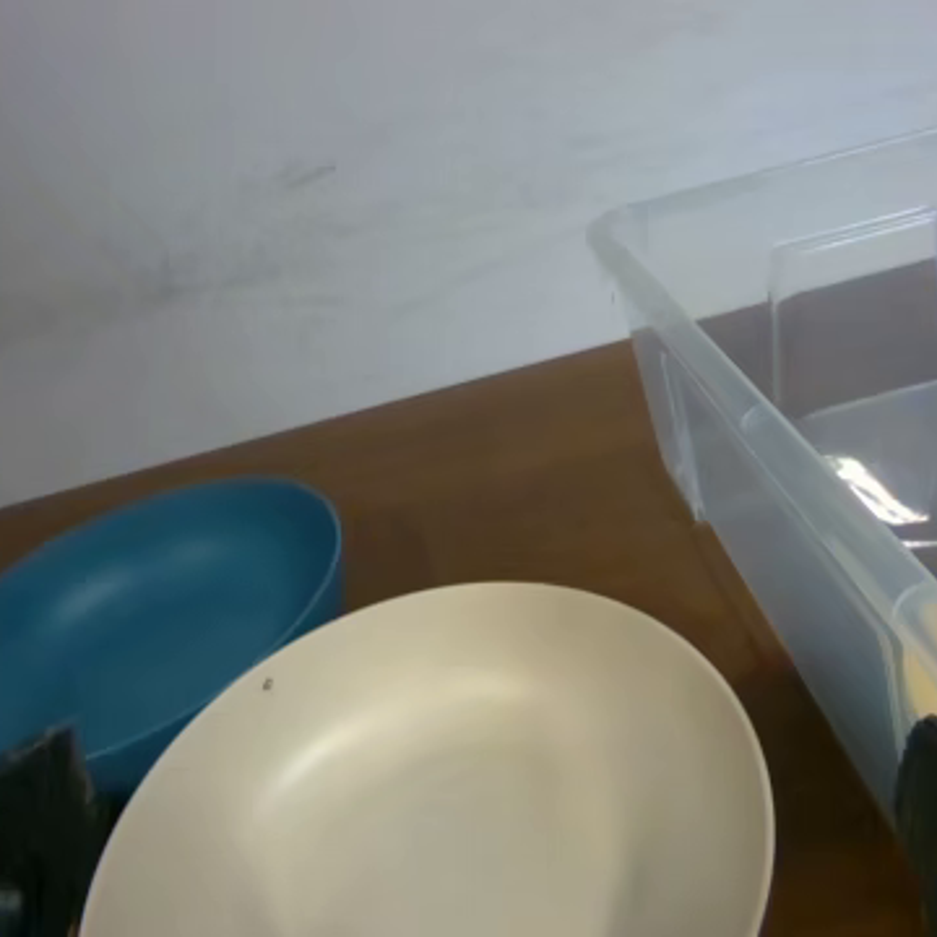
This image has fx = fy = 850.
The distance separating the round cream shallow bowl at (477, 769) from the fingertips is 231 mm.
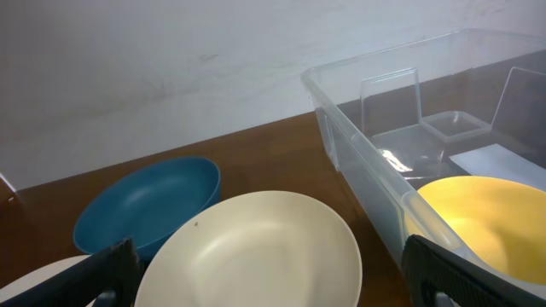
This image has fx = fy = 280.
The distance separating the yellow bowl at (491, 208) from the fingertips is 253 mm.
